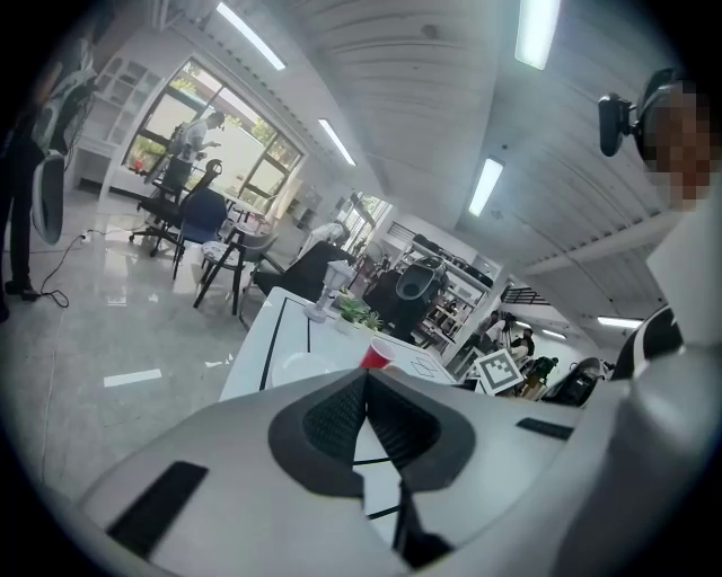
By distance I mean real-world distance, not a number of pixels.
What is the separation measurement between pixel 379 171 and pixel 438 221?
1801mm

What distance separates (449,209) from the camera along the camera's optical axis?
3.074 metres

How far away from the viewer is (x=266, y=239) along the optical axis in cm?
137.5

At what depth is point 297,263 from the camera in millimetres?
1066

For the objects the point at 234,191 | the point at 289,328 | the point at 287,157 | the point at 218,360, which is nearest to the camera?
the point at 289,328

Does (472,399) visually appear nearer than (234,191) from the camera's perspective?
Yes

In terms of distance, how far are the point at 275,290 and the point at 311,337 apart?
0.208 m

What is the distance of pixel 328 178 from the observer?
15.031 ft

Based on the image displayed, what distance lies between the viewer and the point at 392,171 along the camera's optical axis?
10.143ft

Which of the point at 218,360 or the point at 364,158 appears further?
the point at 364,158

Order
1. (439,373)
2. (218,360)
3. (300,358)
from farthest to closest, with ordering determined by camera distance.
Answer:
1. (218,360)
2. (439,373)
3. (300,358)

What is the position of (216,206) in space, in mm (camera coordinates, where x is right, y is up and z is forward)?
(-1466, 814, 1290)

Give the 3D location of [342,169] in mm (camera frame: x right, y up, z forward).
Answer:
(-607, 3454, 4351)

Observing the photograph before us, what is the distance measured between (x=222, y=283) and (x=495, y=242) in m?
4.639

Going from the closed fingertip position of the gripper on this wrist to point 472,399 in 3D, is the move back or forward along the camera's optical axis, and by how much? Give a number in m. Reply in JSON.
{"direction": "back", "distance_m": 0.045}

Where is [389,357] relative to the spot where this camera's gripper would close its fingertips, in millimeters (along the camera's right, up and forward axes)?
(53, -109, 268)

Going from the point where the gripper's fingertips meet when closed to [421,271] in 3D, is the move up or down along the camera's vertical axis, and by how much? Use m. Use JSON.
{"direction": "up", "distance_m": 0.234}

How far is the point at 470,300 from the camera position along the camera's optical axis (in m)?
3.272

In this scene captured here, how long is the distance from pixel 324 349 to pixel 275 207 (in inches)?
181.40

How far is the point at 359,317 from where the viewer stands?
1.687ft

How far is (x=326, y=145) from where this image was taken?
3.408 m

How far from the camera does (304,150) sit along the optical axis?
3.552 metres

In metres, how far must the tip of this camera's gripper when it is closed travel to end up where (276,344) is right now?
0.265

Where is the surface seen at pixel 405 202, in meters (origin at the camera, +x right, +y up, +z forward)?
(1.058, 2.162, 3.949)

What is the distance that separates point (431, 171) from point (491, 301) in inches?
110.53

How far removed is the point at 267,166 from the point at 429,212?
4.026 metres

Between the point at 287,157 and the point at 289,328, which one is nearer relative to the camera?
the point at 289,328
